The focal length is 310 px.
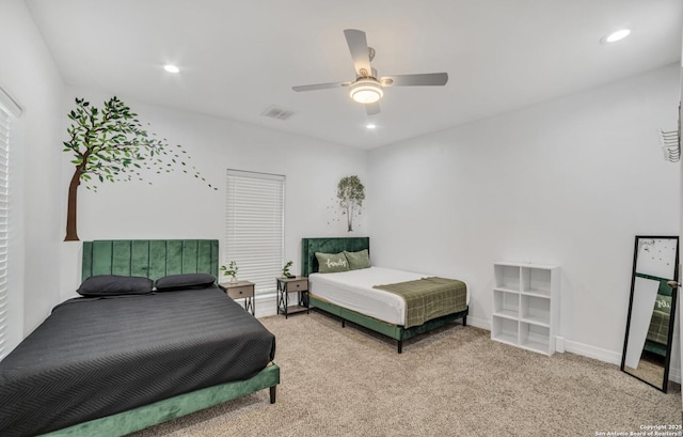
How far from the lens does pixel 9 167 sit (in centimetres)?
221

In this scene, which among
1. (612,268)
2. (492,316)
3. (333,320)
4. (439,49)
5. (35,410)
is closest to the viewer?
(35,410)

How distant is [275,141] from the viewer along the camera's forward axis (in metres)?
4.94

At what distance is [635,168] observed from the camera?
121 inches

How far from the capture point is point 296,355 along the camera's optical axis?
3305mm

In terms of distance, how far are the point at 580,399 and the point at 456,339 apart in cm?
142

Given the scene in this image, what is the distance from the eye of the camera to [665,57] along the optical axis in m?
2.75

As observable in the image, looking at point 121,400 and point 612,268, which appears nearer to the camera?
point 121,400

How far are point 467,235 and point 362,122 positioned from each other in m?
2.24

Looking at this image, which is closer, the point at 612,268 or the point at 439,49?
the point at 439,49

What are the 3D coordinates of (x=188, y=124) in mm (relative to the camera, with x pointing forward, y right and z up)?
(4168, -2059, 1263)

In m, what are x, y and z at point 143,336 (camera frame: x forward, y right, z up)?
(2.11, -1.34, -0.80)

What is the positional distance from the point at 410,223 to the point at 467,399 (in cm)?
306

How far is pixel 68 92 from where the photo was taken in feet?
11.3

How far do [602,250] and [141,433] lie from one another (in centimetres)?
436

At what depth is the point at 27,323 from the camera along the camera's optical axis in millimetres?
2490

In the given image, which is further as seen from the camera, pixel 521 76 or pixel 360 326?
pixel 360 326

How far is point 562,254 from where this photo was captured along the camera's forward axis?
11.6 ft

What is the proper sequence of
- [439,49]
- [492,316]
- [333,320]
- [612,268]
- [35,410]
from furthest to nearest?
[333,320]
[492,316]
[612,268]
[439,49]
[35,410]

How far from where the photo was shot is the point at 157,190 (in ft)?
13.0

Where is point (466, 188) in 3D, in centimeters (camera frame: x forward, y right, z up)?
(449, 182, 43)

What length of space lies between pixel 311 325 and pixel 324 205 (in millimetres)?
2086

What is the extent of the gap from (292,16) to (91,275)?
11.3ft
